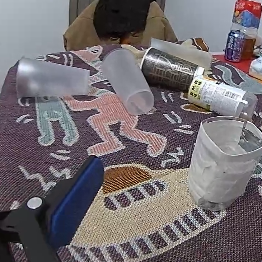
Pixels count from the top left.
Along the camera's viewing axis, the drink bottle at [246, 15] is 65.0 cm out.
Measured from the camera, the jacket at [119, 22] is 104.5 cm away.
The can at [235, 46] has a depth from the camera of 67.8 cm.
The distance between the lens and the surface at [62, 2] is 149.9 cm.
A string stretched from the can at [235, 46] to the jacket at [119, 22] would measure 62.8 cm.
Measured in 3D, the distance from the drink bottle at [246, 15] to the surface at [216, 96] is 51.4 cm.
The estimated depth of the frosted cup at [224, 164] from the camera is 18.9 cm.
